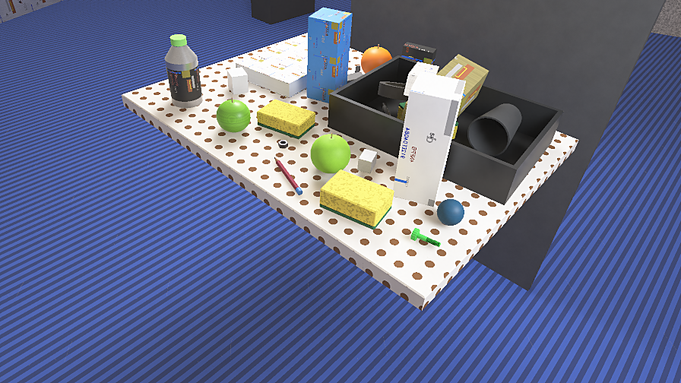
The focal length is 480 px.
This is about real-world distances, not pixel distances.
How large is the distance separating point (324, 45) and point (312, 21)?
2.08 inches

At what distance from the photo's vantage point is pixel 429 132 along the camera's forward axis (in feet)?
2.378

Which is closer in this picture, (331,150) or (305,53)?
(331,150)

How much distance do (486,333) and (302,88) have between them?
2.846ft

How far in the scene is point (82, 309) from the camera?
53.56 inches

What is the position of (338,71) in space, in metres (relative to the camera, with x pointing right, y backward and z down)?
(-0.004, -1.023, -0.255)

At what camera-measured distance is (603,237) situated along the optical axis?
1740 mm

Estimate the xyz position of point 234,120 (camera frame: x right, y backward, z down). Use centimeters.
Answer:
(-20.0, -90.6, -13.4)

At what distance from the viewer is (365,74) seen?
101.4cm

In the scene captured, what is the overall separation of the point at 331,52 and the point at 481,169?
1.305 feet

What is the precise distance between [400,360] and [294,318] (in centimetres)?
31.9

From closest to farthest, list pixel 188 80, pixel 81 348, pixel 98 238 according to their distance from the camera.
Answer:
1. pixel 188 80
2. pixel 81 348
3. pixel 98 238

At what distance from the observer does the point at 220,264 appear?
60.08 inches

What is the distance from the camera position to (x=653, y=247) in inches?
67.54

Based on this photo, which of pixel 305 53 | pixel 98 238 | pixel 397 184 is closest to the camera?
pixel 397 184

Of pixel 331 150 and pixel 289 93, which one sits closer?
pixel 331 150

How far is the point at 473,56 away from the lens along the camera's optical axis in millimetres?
1290

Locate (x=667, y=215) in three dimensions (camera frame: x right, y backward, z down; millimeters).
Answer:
(1269, -1864, 93)

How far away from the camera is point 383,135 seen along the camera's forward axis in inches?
35.64

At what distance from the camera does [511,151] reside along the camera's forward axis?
94.8 centimetres

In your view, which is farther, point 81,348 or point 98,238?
point 98,238

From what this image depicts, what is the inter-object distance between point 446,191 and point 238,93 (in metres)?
0.519

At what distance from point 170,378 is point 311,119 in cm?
76.5
